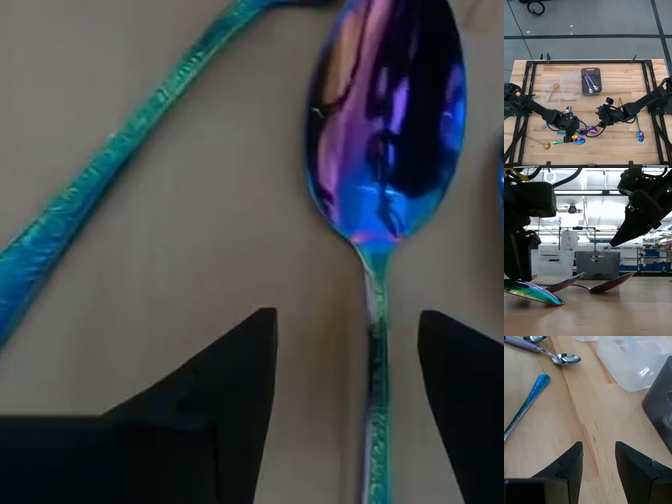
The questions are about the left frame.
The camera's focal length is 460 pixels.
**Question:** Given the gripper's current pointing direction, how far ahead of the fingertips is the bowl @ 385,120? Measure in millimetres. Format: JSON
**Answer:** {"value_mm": 23}

